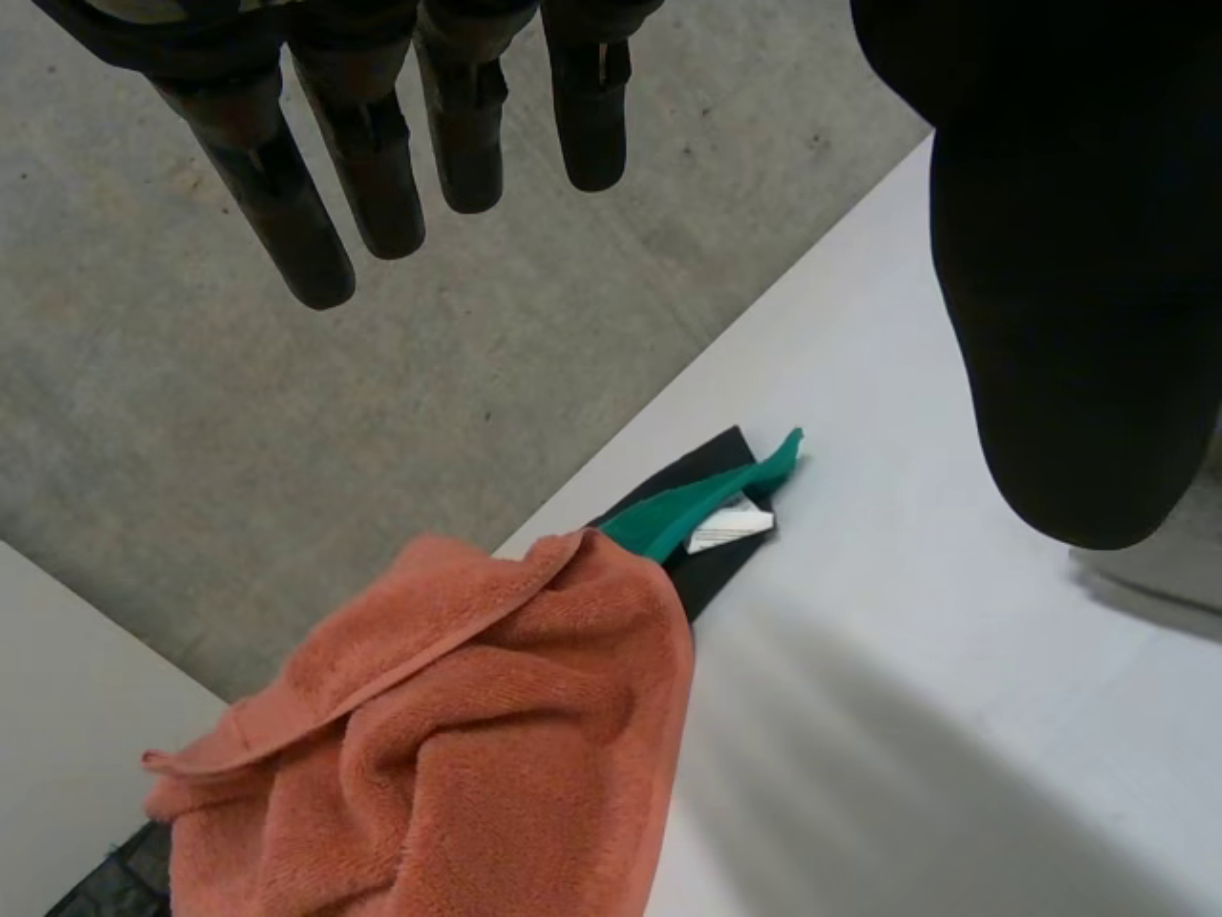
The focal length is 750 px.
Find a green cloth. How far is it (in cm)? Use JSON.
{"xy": [655, 524], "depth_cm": 42.8}
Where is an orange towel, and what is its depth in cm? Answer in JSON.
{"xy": [461, 753], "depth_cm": 30.7}
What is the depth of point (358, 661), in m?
0.345
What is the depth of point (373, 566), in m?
0.708
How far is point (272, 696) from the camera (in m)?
0.355
